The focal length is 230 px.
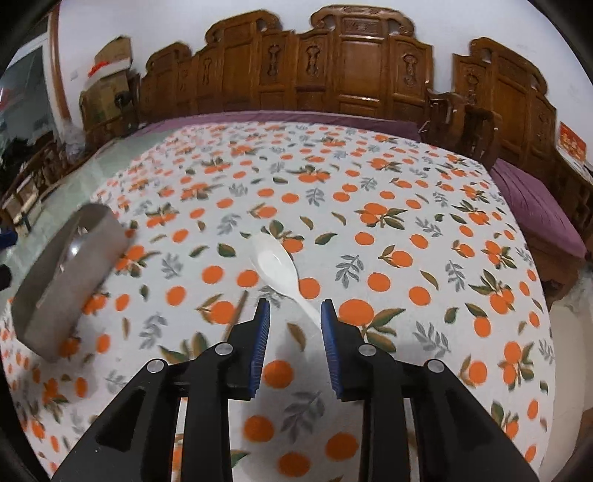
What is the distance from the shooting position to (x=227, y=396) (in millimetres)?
63

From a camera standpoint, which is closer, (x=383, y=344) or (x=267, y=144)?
(x=383, y=344)

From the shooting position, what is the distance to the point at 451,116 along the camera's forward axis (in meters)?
0.401

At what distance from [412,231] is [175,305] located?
0.251 meters

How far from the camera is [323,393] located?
0.425 feet

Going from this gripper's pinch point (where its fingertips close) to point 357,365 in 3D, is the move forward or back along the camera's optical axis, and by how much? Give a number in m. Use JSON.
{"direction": "back", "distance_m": 0.058}

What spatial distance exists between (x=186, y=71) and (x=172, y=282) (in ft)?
5.497

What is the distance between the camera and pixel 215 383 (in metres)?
0.060

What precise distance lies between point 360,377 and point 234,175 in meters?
0.326

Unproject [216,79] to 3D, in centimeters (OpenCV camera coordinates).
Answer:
(-49.5, -107.1, 107.0)

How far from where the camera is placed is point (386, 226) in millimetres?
236

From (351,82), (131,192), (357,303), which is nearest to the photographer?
(357,303)

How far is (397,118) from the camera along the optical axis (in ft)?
2.867

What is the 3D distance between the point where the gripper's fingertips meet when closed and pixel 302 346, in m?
0.041

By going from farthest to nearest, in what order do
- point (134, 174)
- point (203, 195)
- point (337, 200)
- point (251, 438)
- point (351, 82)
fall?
point (351, 82) > point (134, 174) > point (203, 195) > point (337, 200) > point (251, 438)

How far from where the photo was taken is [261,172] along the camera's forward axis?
0.328m

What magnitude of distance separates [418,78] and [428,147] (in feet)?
2.338

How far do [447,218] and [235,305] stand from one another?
0.266m

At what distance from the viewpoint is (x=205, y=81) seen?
1.095 metres

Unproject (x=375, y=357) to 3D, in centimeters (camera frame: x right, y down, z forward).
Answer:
(3.0, 3.9, 7.3)

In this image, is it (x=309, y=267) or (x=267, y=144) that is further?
(x=267, y=144)

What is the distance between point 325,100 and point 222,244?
1067 mm

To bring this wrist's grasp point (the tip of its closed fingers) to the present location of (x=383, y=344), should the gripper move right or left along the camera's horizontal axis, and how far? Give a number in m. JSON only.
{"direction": "right", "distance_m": 0.064}

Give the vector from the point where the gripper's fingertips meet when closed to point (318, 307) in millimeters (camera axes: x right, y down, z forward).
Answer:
(17, 8, 46)

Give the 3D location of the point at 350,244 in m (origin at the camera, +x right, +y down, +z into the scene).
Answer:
(0.054, -0.006, 0.220)

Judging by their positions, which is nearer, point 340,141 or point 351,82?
point 340,141

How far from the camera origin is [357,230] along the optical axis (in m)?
0.233
